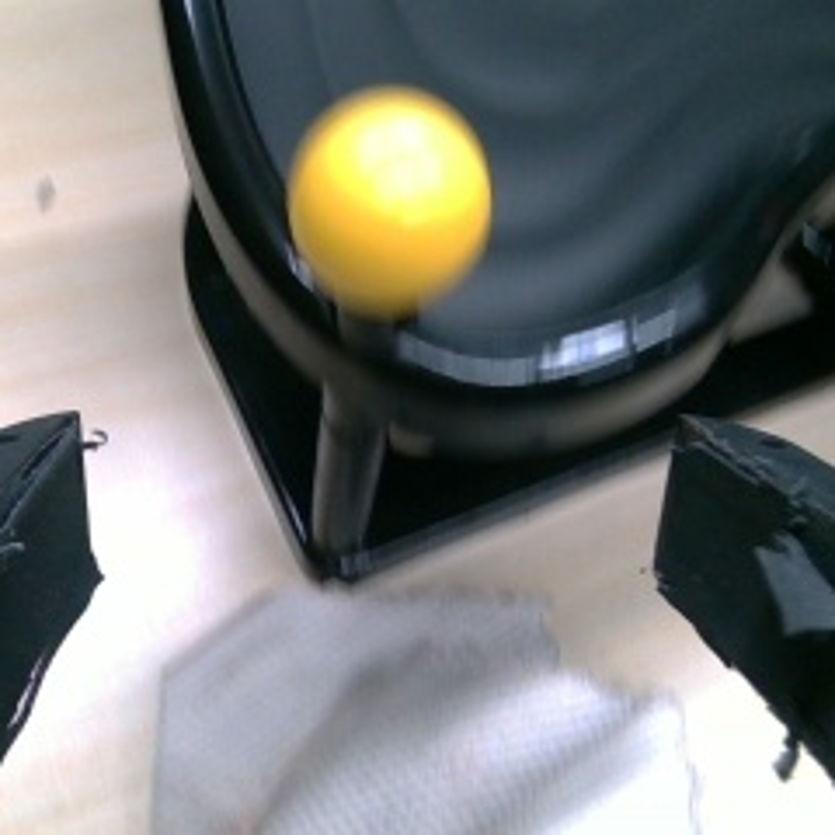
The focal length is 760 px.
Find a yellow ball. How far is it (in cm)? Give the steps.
Position in the image: (387, 179)
Edges: (290, 203), (488, 203)
Apparent span = 488 - 290 = 198 px
Physical span: about 2.9 cm
Distance from the camera = focal length * physical span / apparent span = 760 * 2.9 / 198 = 11.1 cm
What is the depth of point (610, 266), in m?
0.153
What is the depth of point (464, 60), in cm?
17.0
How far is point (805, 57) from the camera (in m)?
0.181
